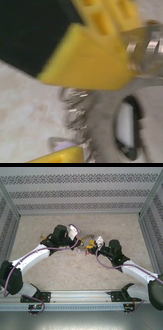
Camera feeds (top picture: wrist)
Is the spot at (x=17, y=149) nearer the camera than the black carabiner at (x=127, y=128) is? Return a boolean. False
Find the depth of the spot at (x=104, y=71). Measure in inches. 4.3 inches.
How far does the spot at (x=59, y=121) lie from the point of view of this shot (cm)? 38.0 centimetres.
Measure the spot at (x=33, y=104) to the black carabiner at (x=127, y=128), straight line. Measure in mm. 287 millimetres.
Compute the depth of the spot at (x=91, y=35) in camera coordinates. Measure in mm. 98 millimetres.
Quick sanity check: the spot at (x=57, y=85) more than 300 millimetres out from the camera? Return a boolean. False
